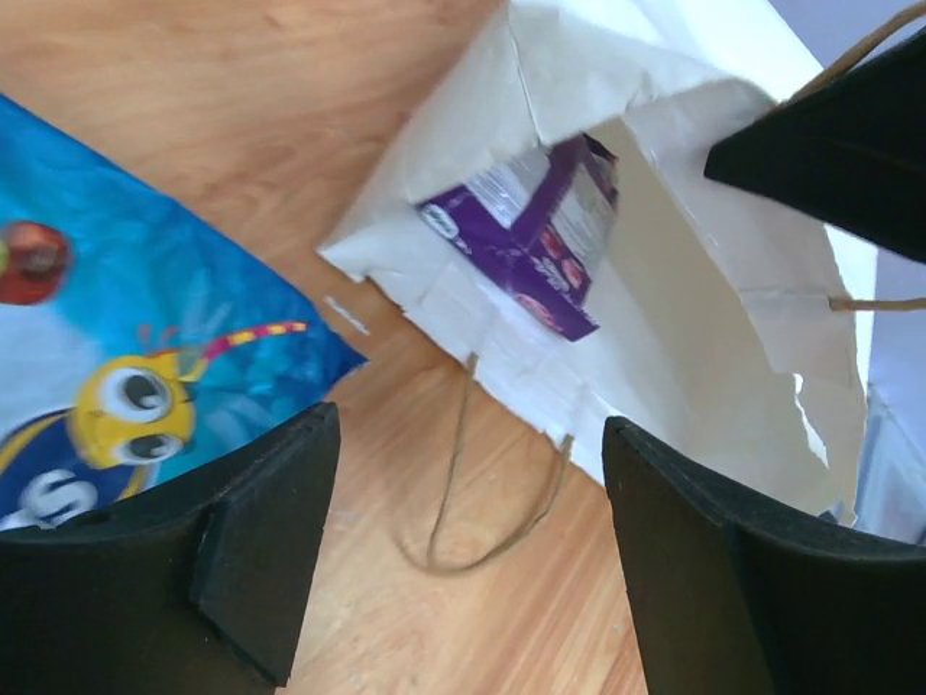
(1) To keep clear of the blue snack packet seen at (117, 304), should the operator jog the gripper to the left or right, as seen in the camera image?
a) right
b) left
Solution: a
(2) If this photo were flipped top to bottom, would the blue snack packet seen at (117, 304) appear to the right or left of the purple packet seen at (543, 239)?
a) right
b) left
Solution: b
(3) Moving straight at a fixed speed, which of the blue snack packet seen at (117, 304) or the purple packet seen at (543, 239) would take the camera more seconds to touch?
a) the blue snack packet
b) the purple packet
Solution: b
